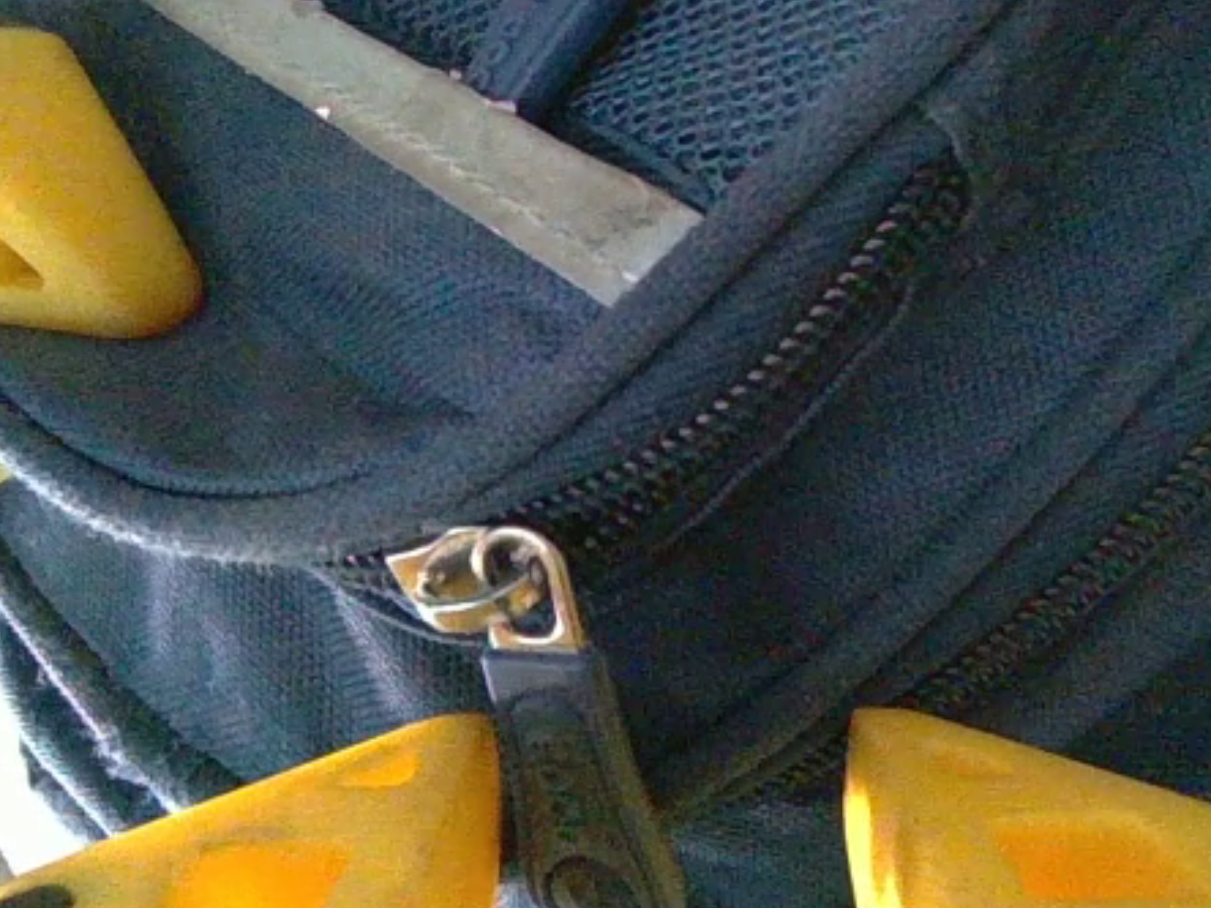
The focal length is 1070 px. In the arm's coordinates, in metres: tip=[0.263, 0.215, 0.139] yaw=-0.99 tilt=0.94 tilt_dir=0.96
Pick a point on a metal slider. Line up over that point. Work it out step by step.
Metal slider: at (484, 584)
Where the gripper would land: (673, 764)
Offset right in the image ≈ -0.003 m
Offset up in the image ≈ 0.012 m
Image right, in the arm's axes = (cos(yaw), sin(yaw)) = (cos(-0.99), sin(-0.99)) = (0.549, -0.836)
Image up, in the arm's axes = (-sin(yaw), cos(yaw)) = (0.836, 0.549)
Move = offset right × image right + offset up × image up = -0.003 × (0.549, -0.836) + 0.012 × (0.836, 0.549) = (0.008, 0.009) m
New position = tip + move = (0.263, 0.215) + (0.008, 0.009) = (0.271, 0.224) m
Distance to move = √(0.008² + 0.009²) = 0.012 m
Lined up already (within 0.02 m)? 0.012 < 0.02, so yes
